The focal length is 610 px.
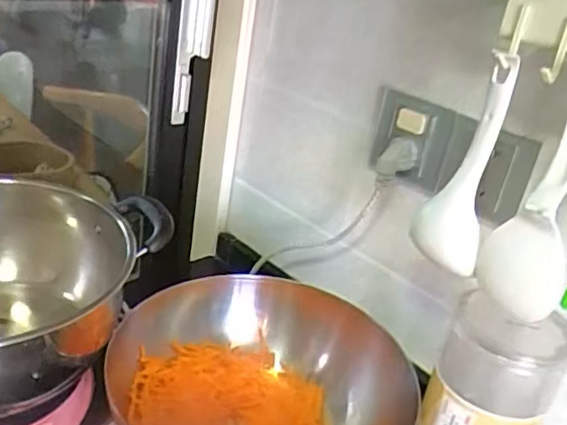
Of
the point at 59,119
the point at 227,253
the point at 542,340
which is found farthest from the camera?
the point at 59,119

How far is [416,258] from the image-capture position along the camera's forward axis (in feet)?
2.21

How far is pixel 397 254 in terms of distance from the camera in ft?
2.29

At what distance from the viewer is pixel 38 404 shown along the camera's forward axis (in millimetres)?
496

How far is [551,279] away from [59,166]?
2.797ft

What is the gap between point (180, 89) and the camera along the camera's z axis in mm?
858

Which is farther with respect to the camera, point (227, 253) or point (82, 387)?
point (227, 253)

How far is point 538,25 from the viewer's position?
456 mm

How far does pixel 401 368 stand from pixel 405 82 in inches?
11.07

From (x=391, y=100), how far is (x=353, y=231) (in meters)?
0.16

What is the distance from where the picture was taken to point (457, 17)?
568 millimetres

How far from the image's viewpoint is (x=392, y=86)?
632 millimetres

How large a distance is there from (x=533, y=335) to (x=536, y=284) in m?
0.07

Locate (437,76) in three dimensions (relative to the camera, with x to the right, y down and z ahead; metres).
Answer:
(0.150, -0.134, 0.611)

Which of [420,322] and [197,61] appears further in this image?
[197,61]

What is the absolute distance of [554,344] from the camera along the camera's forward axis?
1.710ft

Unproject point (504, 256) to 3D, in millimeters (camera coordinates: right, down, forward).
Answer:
(171, 34, 491)

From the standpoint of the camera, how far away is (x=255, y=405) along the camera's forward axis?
574 millimetres

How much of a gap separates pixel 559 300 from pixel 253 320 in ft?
1.00

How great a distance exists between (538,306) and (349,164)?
0.987ft

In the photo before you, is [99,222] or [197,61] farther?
[197,61]

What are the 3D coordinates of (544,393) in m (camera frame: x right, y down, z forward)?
(0.228, 0.159, 0.554)

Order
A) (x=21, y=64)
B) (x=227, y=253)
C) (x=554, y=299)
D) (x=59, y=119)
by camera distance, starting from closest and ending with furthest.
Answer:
(x=554, y=299), (x=227, y=253), (x=59, y=119), (x=21, y=64)
